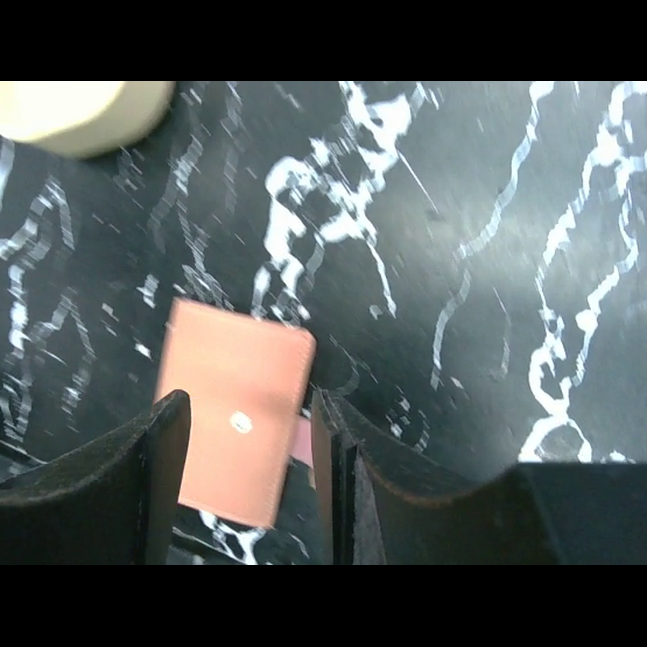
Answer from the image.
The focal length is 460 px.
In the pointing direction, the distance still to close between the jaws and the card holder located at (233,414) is 3.8 cm.
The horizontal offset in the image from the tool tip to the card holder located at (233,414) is 1.2 cm left.
